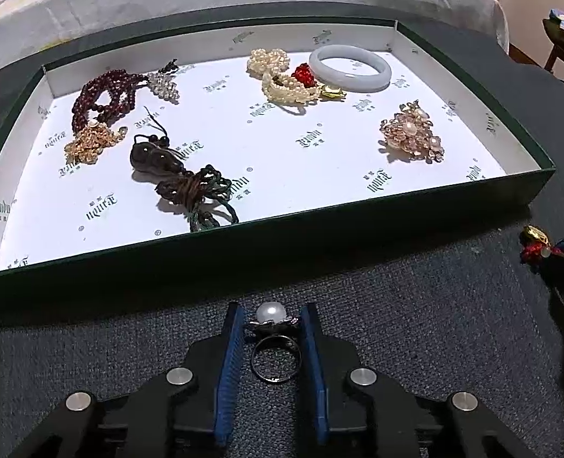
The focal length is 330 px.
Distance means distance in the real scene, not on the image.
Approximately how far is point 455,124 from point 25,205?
0.295 meters

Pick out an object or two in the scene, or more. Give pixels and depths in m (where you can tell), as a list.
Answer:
- green tray (250, 255): 0.125 m
- dark cloth (2, 369): 0.100 m
- gold pendant (535, 235): 0.147 m
- brooch (411, 131): 0.178 m
- pale bangle (350, 68)
- pearl ring (271, 337)

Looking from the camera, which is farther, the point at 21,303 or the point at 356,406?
the point at 21,303

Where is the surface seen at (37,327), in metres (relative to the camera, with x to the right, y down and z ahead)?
(-0.109, 0.044, 0.114)

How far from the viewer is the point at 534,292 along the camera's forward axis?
5.39 inches

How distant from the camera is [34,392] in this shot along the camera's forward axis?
0.098 m

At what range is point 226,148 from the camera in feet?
0.599

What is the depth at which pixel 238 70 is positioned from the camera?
23.9cm

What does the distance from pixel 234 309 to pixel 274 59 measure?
0.202 meters

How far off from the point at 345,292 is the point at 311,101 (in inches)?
5.52

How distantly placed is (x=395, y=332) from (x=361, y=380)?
5.8 centimetres

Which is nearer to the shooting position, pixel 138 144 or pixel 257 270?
pixel 257 270

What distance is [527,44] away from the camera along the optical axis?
1.658 metres

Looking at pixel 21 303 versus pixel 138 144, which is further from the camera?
pixel 138 144

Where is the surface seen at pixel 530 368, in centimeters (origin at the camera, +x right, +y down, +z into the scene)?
(11.7, 6.5, 11.3)

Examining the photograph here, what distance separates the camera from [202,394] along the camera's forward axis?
72mm

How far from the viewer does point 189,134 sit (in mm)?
189

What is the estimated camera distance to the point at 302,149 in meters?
0.185
